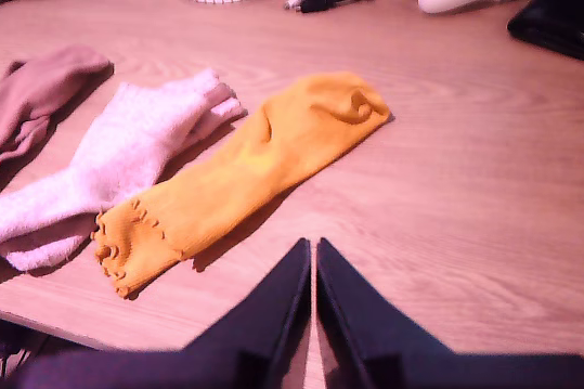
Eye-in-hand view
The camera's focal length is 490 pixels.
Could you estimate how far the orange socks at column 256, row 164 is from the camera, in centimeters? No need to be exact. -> The camera is 39 cm from the orange socks at column 256, row 164.
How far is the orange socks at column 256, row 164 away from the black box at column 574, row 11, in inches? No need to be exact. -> roughly 13 in
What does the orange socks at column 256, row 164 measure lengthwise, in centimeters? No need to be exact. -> I'd say 25 cm.
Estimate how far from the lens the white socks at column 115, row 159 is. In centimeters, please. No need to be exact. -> Approximately 40 cm.
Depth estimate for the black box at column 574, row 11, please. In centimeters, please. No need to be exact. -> It's 46 cm away.
